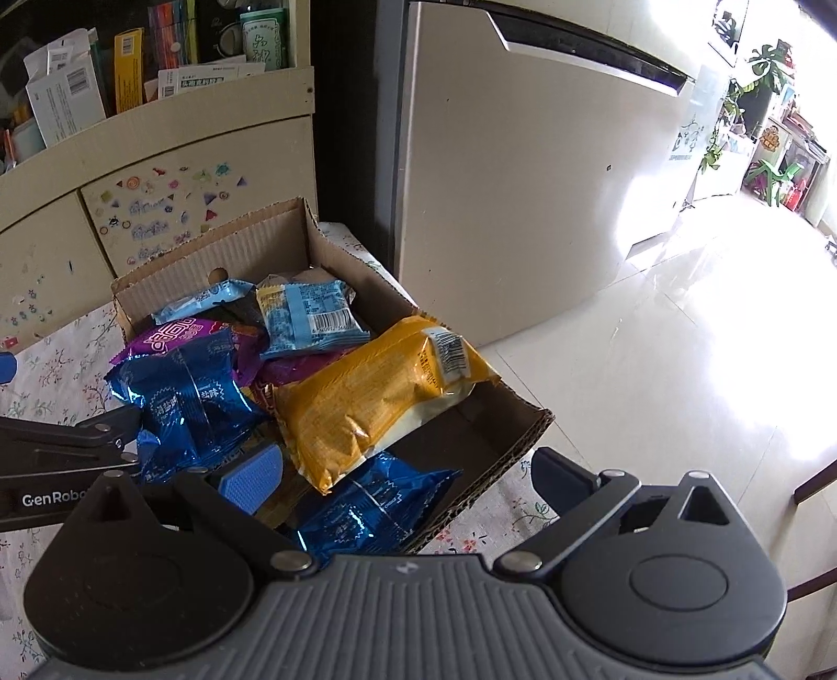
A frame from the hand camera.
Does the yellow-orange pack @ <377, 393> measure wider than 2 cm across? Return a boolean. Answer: True
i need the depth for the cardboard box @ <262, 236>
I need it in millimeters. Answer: Looks like 327 mm.
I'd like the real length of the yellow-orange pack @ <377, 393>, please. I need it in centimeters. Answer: I'd say 11.4 cm.
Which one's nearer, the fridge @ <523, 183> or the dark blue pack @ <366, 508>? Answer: Going with the dark blue pack.
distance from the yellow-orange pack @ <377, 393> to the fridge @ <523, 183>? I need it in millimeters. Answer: It comes to 384 mm.
